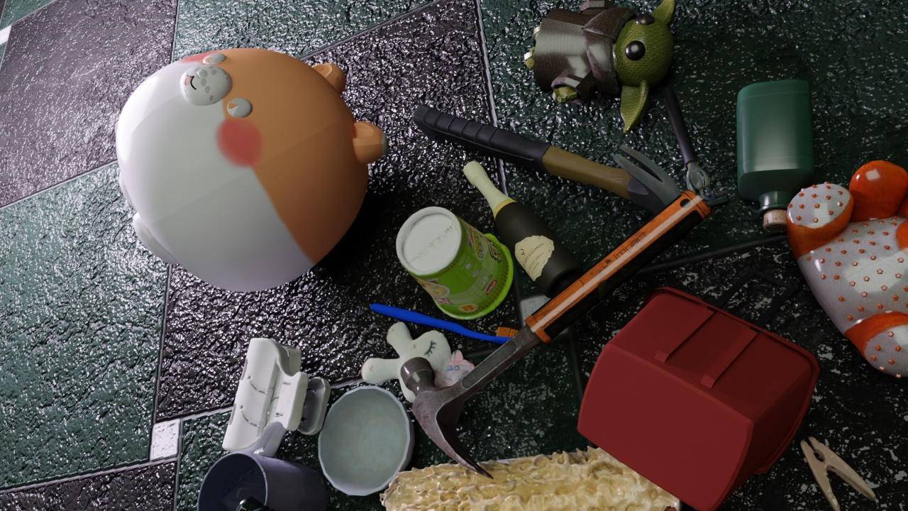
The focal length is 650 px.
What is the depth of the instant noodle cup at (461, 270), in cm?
66.0
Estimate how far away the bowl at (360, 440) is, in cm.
66.2
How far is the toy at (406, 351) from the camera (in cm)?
67.2
